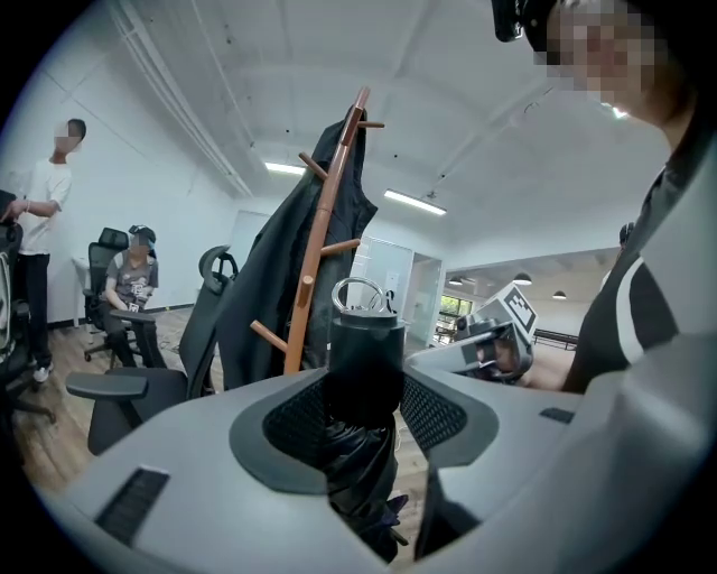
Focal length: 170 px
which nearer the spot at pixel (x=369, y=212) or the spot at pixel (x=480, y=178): The spot at pixel (x=369, y=212)
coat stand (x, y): (x=318, y=242)
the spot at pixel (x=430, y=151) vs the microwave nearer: No microwave in view
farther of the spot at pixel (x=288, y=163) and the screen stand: Not visible
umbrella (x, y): (x=364, y=375)
